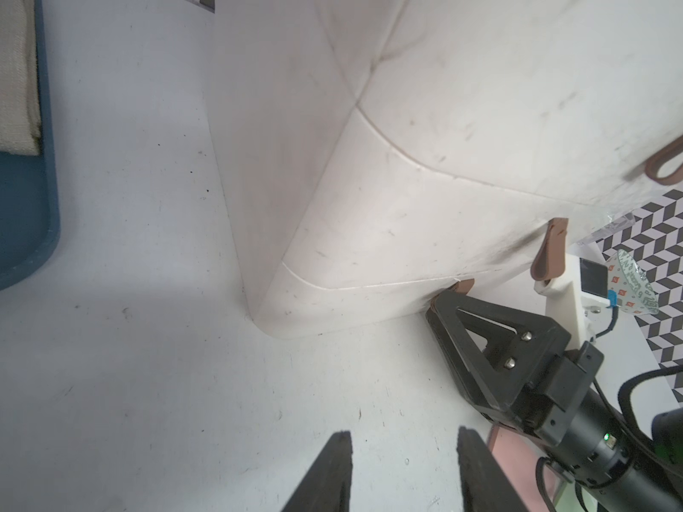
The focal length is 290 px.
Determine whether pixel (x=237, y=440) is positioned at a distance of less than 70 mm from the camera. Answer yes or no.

No.

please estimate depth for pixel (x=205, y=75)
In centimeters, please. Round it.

~28 cm.

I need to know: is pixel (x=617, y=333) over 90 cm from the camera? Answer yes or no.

No.

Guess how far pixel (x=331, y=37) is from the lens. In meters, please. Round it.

~0.07 m.

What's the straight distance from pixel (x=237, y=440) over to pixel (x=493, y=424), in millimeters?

~205 mm.

